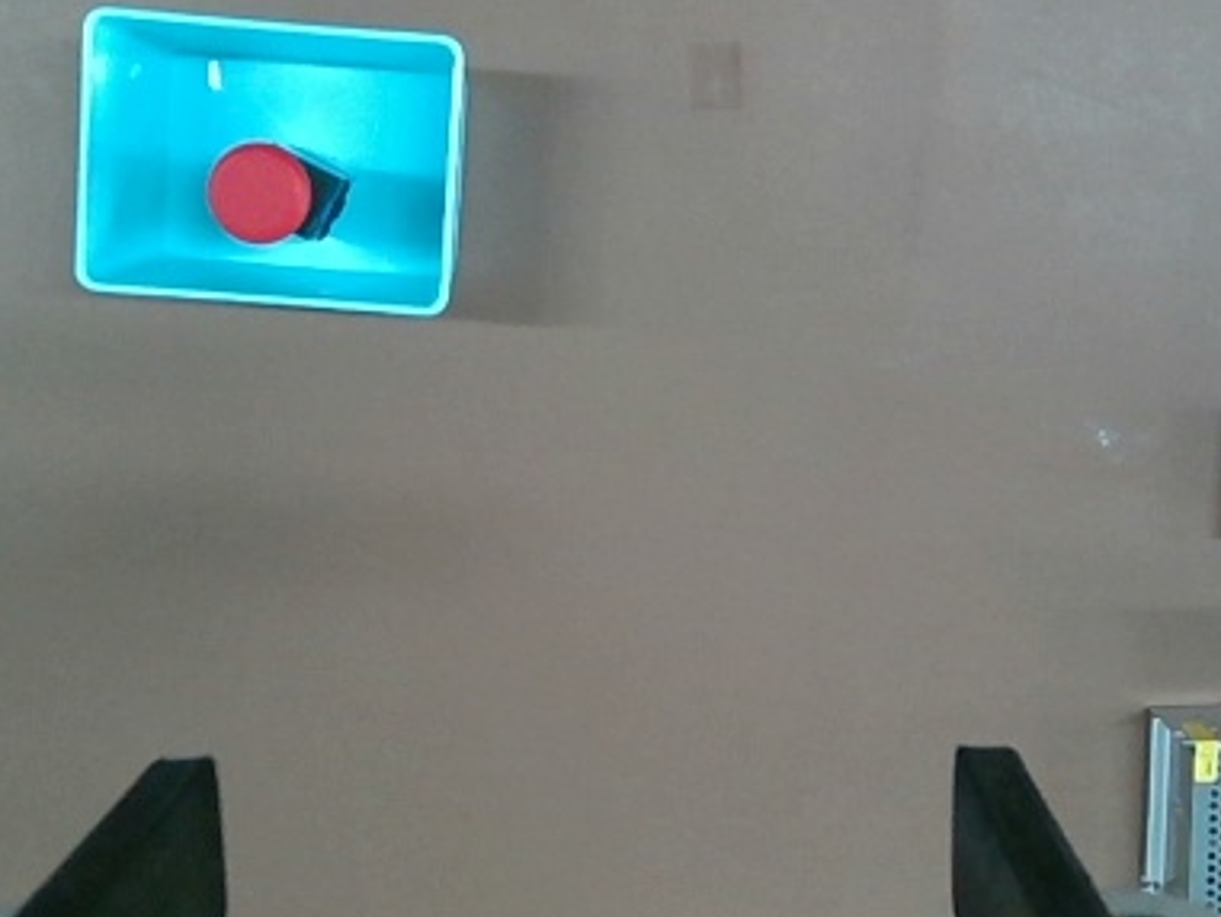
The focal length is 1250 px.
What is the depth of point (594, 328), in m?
0.56
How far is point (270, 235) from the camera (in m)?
0.47
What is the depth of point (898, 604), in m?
0.58
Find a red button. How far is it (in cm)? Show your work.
Pixel: (261, 187)
Edge pixels: (209, 193), (312, 193)
Size in the image = 312 − 209 = 103 px
Physical size ≈ 3.8 cm
Distance from the camera = focal length × physical size / size in the image = 1250 × 3.8 / 103 = 46.1 cm
